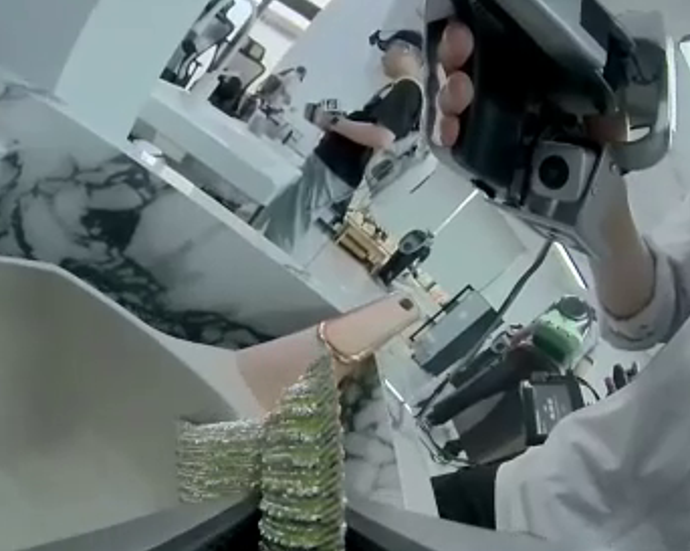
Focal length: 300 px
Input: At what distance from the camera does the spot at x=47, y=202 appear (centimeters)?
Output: 18.2 cm
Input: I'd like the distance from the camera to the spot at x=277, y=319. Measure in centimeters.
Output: 23.1 cm
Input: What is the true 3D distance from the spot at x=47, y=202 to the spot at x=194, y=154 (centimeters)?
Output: 36.7 cm
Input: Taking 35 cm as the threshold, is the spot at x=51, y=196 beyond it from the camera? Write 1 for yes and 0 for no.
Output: 0
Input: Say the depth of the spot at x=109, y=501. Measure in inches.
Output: 4.0 in
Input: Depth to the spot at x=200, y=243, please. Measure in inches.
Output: 8.2 in
